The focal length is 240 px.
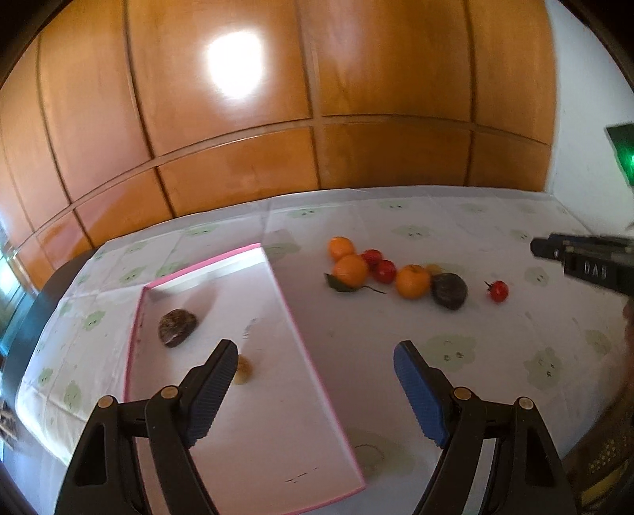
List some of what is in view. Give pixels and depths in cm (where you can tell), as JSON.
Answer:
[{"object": "dark passion fruit", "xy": [177, 328], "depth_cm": 23.0}, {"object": "small yellow fruit", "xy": [243, 370]}, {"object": "lone cherry tomato", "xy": [498, 291], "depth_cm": 23.5}, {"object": "pink-rimmed white tray", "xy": [273, 287]}]

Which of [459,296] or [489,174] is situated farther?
[489,174]

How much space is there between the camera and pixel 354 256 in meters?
0.274

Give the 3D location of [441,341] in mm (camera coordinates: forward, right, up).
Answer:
(219, 129, -67)

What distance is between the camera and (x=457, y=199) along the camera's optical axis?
1.492ft

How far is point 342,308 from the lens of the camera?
0.266 m

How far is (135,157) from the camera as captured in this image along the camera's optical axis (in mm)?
416

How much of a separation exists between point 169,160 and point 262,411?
557mm

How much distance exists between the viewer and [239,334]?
24.7 centimetres

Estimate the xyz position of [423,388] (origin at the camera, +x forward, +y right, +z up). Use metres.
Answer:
(0.078, 0.040, -0.042)

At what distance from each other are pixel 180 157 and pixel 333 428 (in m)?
0.581

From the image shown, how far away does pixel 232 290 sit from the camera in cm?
29.9

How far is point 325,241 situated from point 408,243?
12.6 centimetres

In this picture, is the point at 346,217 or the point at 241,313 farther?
the point at 346,217

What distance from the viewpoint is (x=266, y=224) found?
424 mm

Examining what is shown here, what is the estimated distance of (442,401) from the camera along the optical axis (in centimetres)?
6.7

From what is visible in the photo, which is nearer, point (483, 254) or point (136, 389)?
point (136, 389)

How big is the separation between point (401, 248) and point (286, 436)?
0.933ft
